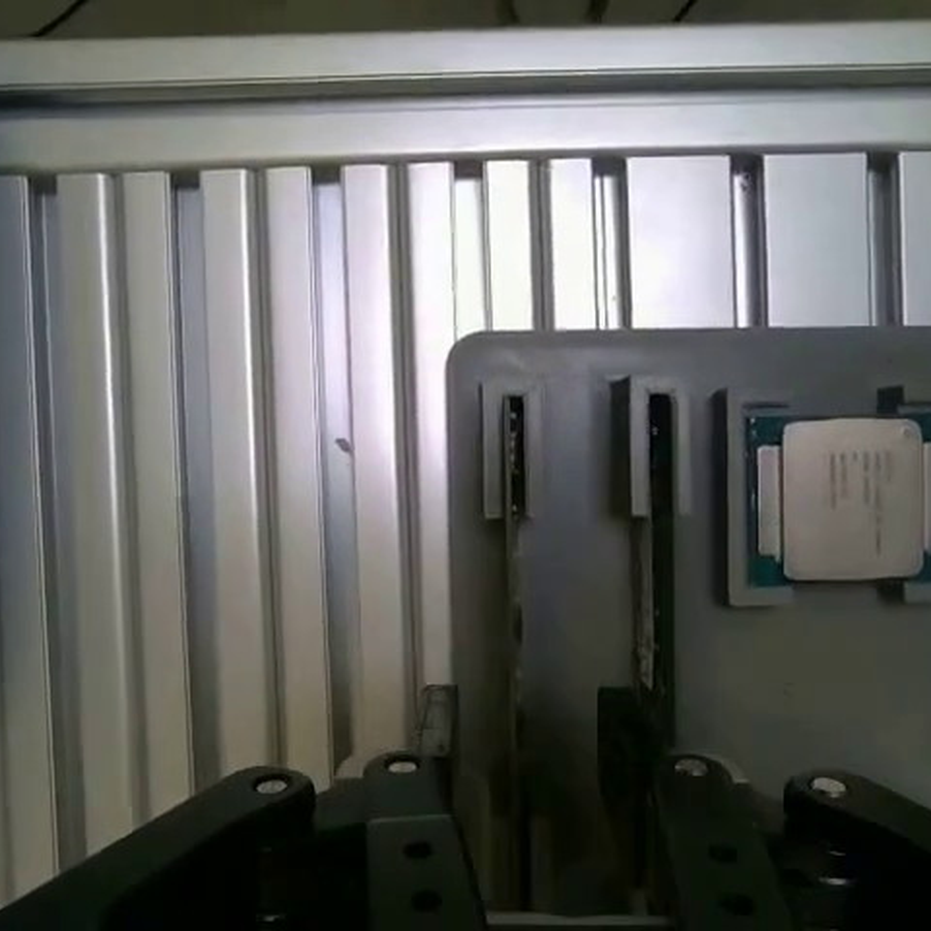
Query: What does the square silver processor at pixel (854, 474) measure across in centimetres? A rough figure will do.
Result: Around 4 cm.
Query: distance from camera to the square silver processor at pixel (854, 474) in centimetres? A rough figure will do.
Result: Around 20 cm.
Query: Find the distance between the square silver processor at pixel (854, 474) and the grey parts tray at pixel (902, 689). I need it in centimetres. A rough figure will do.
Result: Around 7 cm.
